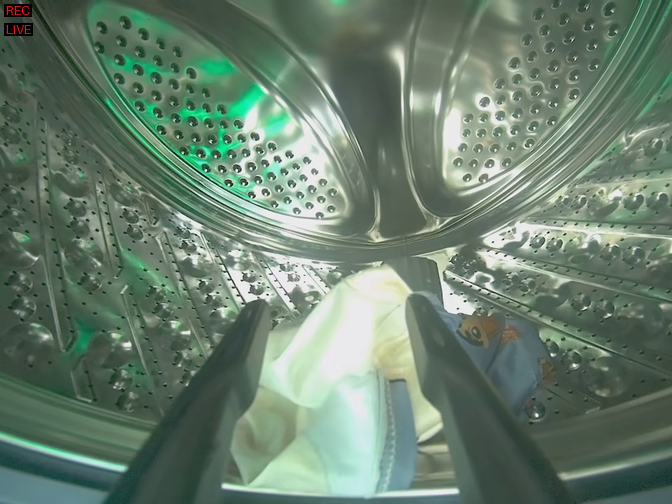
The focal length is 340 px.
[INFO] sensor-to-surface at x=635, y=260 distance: 23.8 centimeters
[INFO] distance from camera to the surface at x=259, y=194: 39.3 centimeters
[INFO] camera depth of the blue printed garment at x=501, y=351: 26.0 centimeters
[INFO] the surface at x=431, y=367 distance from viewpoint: 7.9 centimeters
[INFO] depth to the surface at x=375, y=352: 14.6 centimeters
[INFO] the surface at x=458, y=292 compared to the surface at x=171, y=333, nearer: The surface at x=171, y=333
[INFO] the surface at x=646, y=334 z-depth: 21.2 centimeters
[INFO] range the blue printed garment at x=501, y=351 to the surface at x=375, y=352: 16.2 centimeters
